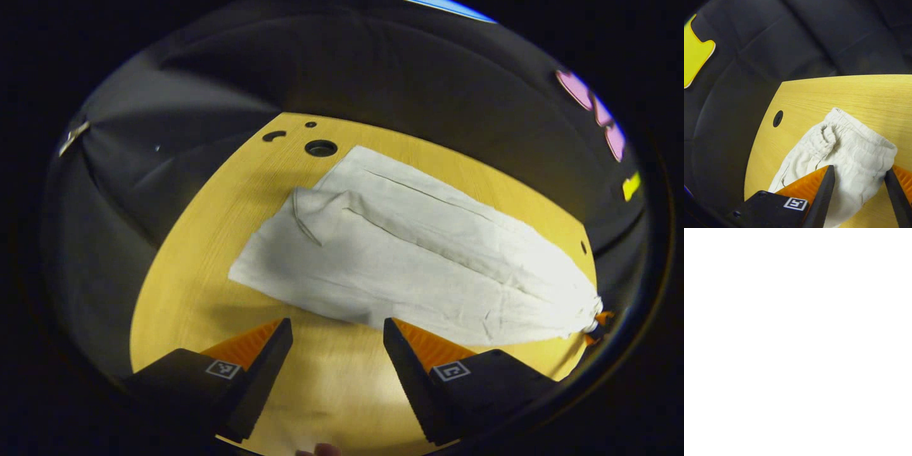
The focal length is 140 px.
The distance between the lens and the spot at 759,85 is four hundred forty-eight millimetres.
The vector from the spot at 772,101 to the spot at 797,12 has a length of three hundred seventy millimetres.
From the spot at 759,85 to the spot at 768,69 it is sixty-seven millimetres.
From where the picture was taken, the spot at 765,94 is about four hundred seventy-three millimetres away.
